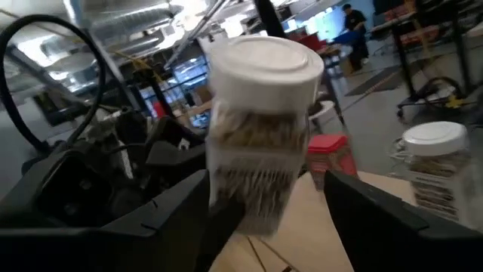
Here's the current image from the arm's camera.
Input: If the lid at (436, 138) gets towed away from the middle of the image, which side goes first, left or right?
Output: Right
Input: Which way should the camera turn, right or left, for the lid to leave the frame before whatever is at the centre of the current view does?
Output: Left
